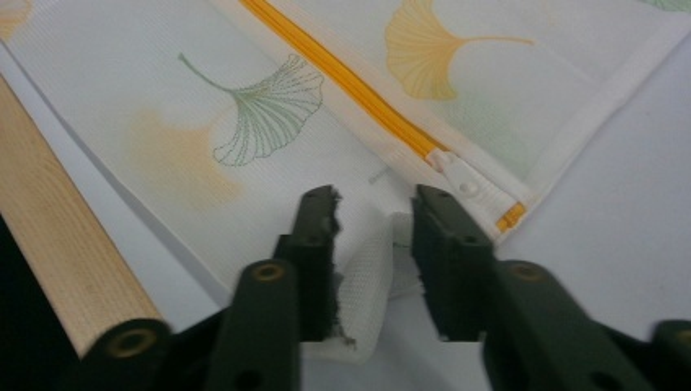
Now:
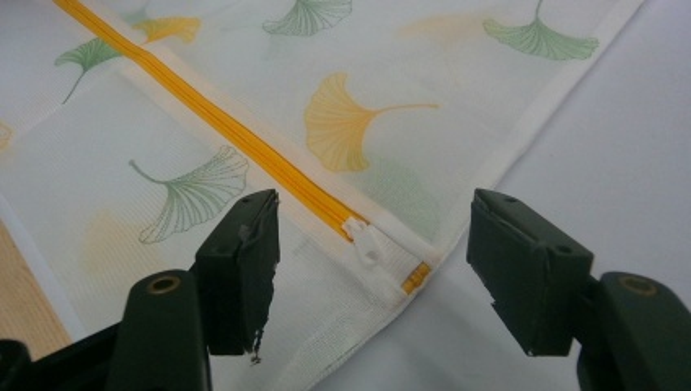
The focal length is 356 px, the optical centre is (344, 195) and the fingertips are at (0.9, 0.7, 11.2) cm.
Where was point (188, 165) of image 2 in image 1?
[251, 70]
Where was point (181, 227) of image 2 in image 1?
[262, 152]
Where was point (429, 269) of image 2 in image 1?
[524, 210]
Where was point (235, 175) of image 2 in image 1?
[309, 87]
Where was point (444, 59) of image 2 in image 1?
out of view
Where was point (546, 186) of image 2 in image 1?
[643, 144]
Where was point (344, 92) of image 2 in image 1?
[431, 13]
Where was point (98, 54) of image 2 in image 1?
out of view
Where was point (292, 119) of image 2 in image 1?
[370, 35]
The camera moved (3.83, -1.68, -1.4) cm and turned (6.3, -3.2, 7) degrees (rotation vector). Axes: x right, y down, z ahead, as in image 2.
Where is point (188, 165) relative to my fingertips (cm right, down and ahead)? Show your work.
Match in image 1: (251, 70)
Lens distortion: small
With the camera's turn undone = (251, 70) rotated by (-6.3, 3.2, -7) degrees = (263, 124)
Shift in x = 263 − 188 = 75 px
Pixels from centre = 263 − 344 = -81 px
Depth = (focal length × move right − pixels from centre × move ahead) / shift = (356 × 3.83 − (-81) × (-1.4)) / 75 = (1363.48 − 113.4) / 75 = 1250.08 / 75 = 16.7 cm
Right of the camera = (x − centre x) × depth / focal length = (188 − 344) × 16.7 / 356 = -7.3 cm
Down from the camera = (y − centre y) × depth / focal length = (165 − 195) × 16.7 / 356 = -1.4 cm
Offset = (right, down, depth) − fingertips = (-7.3, -1.4, 16.7) − (0.9, 0.7, 11.2) = (-8.2, -2.1, 5.5) cm
Would the fingertips close on that exact spot? no
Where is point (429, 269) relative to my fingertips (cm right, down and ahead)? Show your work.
Match in image 1: (524, 210)
Lens distortion: small
With the camera's turn undone = (524, 210) rotated by (-6.3, 3.2, -7) degrees = (554, 226)
Shift in x = 554 − 429 = 125 px
Pixels from centre = 554 − 344 = 210 px
Depth = (focal length × move right − pixels from centre × move ahead) / shift = (356 × 3.83 − 210 × (-1.4)) / 125 = (1363.48 − (-294)) / 125 = 1657.48 / 125 = 13.3 cm
Right of the camera = (x − centre x) × depth / focal length = (429 − 344) × 13.3 / 356 = 3.2 cm
Down from the camera = (y − centre y) × depth / focal length = (269 − 195) × 13.3 / 356 = 2.8 cm
Offset = (right, down, depth) − fingertips = (3.2, 2.8, 13.3) − (0.9, 0.7, 11.2) = (2.3, 2.1, 2.1) cm
Would the fingertips close on that exact spot? no
